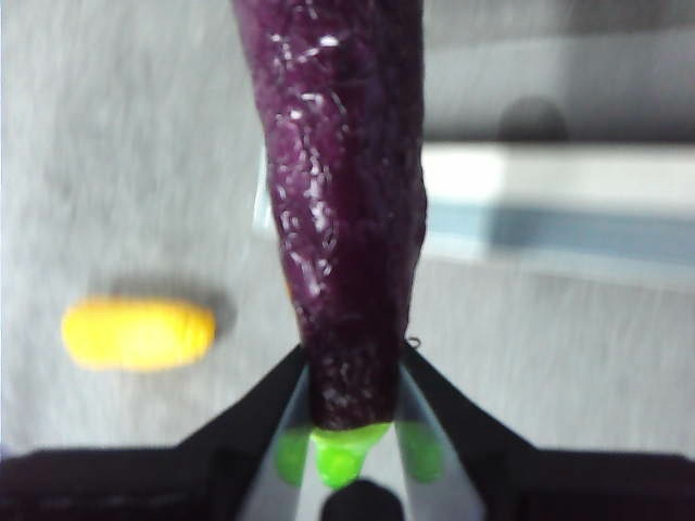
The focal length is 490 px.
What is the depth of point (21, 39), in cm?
44.2
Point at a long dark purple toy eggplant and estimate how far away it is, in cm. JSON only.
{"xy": [337, 64], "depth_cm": 8.4}
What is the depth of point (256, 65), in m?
0.090
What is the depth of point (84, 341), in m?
0.336
